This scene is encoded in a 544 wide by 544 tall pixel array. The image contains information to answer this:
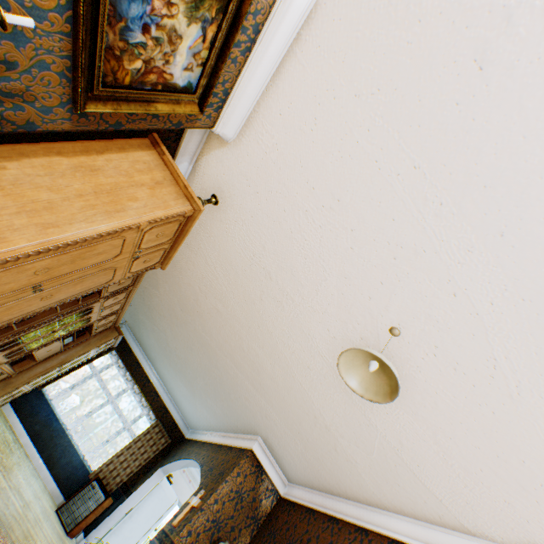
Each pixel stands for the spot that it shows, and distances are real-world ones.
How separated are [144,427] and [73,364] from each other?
245 ft

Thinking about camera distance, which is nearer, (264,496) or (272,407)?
(272,407)

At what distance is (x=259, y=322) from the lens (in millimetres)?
3896

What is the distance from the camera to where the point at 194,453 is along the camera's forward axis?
6812 millimetres

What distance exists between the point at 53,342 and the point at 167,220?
169 inches

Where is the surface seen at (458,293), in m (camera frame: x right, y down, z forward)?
(1.42, 0.16, 2.07)

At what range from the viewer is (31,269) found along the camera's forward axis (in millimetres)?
2016

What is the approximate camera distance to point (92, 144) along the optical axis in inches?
93.5

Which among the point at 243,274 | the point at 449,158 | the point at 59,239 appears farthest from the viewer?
the point at 243,274

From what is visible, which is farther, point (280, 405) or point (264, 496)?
point (264, 496)

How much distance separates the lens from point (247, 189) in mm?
3072

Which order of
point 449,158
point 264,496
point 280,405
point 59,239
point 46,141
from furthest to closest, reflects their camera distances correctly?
point 264,496, point 280,405, point 46,141, point 59,239, point 449,158

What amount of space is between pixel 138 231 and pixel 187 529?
4.81 metres

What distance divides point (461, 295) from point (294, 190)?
5.49 feet

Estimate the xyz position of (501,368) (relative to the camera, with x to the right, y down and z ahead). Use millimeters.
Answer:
(1752, 735, 2072)

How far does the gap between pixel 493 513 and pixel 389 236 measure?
2868 millimetres

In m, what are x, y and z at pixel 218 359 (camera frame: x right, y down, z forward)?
(-1.02, 1.69, 5.24)

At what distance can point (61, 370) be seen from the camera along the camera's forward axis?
255 inches

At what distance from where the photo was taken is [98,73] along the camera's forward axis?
162cm

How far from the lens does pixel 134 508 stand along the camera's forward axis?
6855 mm

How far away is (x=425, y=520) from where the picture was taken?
10.6 feet

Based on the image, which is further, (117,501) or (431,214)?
(117,501)

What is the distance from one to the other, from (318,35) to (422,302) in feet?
7.30
